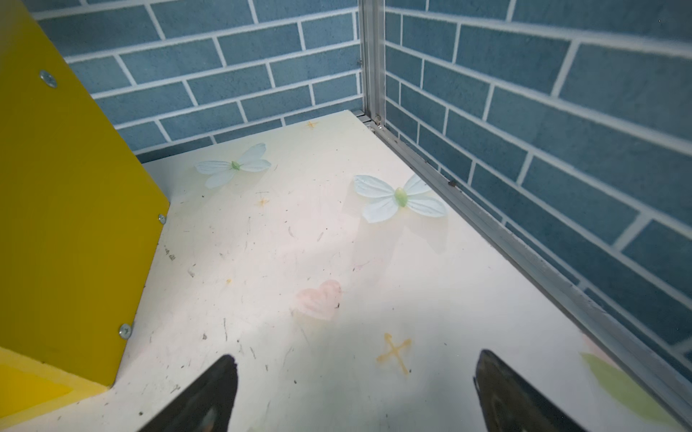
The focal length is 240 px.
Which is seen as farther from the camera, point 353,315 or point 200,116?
point 200,116

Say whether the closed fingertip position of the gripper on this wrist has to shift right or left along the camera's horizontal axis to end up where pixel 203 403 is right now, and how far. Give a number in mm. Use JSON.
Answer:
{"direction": "left", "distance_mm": 43}

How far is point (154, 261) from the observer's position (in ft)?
0.782

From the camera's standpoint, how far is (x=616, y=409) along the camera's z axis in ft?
0.438

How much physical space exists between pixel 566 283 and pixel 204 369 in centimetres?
29.1

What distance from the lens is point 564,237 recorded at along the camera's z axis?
0.768ft

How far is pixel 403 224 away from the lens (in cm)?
24.4

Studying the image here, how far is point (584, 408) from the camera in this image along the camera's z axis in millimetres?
135

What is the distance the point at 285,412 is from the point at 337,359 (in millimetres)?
41

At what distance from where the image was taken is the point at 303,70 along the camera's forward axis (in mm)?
421

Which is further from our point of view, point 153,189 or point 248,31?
point 248,31

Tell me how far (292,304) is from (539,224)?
0.847 feet

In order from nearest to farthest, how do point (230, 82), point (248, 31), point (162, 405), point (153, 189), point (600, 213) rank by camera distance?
point (162, 405)
point (600, 213)
point (153, 189)
point (248, 31)
point (230, 82)

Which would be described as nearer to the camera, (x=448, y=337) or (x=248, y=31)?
(x=448, y=337)

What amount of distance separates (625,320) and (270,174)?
0.385 metres

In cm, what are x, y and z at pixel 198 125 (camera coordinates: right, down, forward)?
(-25.8, -15.9, 41.0)

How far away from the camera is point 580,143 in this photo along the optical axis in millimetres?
203

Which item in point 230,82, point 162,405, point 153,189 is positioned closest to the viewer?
point 162,405

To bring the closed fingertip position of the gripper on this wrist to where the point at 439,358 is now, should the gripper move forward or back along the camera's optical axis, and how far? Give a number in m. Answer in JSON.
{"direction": "forward", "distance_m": 0.064}

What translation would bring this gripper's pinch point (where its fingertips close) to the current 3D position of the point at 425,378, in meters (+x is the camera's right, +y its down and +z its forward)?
(0.047, 0.038, 0.057)

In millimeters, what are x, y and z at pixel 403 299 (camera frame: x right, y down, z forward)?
(40, 53, 189)

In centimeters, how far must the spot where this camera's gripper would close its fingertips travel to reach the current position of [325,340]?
8.5

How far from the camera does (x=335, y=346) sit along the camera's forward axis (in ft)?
0.557

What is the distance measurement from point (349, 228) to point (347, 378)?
128 millimetres

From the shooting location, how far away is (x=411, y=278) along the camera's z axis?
0.201m

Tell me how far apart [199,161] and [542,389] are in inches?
17.82

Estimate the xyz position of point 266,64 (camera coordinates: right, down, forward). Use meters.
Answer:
(-0.138, -0.246, 0.396)
